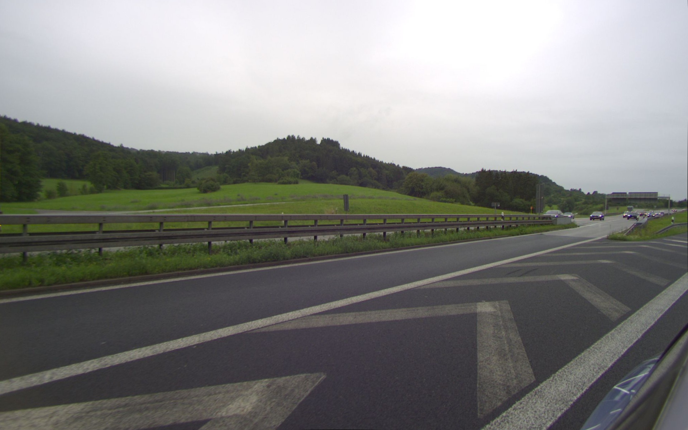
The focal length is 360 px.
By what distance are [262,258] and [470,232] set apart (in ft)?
41.5

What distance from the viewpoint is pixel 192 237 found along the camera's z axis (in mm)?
9503

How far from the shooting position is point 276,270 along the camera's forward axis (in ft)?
28.9

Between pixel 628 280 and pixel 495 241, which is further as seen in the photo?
pixel 495 241

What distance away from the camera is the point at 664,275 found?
8.44m

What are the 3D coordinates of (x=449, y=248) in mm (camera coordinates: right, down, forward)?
(4311, 1421, 13870)

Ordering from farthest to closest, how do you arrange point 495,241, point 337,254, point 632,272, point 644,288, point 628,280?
1. point 495,241
2. point 337,254
3. point 632,272
4. point 628,280
5. point 644,288

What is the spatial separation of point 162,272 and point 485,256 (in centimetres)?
938

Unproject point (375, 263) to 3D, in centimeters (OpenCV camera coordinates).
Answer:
(101, 143, 998)

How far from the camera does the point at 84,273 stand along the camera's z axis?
7231 mm

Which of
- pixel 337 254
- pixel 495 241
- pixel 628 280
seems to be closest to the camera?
pixel 628 280

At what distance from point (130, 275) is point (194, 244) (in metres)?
3.13

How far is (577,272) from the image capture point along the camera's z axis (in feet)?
28.7

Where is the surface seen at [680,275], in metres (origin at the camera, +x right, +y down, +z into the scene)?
(8.00, 1.46, 8.34)

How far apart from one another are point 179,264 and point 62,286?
2278 millimetres

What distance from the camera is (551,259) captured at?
10976mm

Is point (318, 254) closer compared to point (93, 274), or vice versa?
point (93, 274)

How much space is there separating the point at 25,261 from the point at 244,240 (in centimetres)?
556

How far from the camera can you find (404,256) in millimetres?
11546

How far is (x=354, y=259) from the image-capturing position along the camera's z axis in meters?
10.8

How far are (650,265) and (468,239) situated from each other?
8.35 m

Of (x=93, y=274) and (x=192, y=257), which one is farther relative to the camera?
(x=192, y=257)

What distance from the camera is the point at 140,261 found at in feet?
26.1
